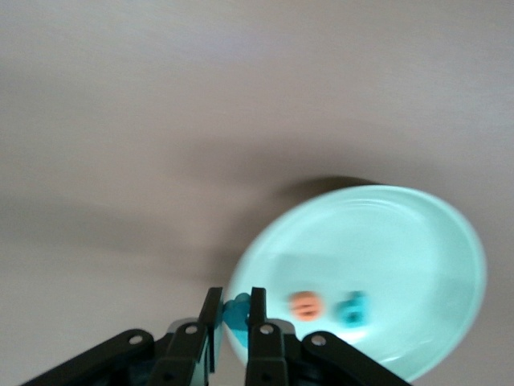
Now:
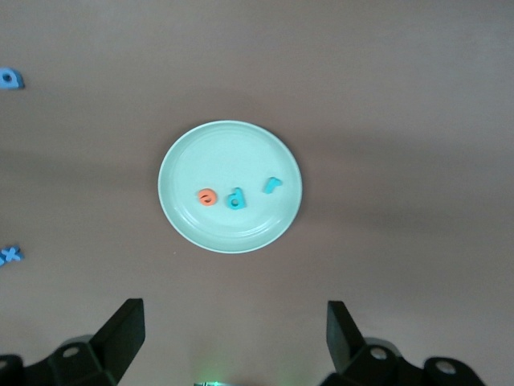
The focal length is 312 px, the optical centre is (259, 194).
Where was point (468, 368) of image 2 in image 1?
on the gripper
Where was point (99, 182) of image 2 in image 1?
[110, 271]
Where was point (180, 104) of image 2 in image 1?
[288, 145]
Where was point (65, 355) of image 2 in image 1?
on the gripper
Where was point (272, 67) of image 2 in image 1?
[465, 95]
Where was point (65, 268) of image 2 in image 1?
out of view
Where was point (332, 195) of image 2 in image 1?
[502, 305]
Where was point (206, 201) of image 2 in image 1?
[305, 314]
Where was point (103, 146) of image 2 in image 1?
[127, 209]
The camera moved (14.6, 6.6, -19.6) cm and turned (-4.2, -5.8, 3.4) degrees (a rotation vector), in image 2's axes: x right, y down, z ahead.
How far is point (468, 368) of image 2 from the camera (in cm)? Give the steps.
Same point in image 1: it moves with the camera, so can't triangulate
Depth by eye ≈ 9.7 cm
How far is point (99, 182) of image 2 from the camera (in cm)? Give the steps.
Same point in image 1: (110, 271)
Lens distortion: small
Corrected for the turn = (110, 271) rotated by (4.2, 5.8, -3.4) degrees = (153, 252)
Disparity in y = 252 - 182 = 70 px
Pixels from centre = 252 - 194 = 58 px
Depth = (focal length · move down - pixels from centre · move ahead) / disparity = (312 · 6.6 - 58 · (-19.6)) / 70 = (2059.2 - (-1136.8)) / 70 = 3196 / 70 = 45.7 cm
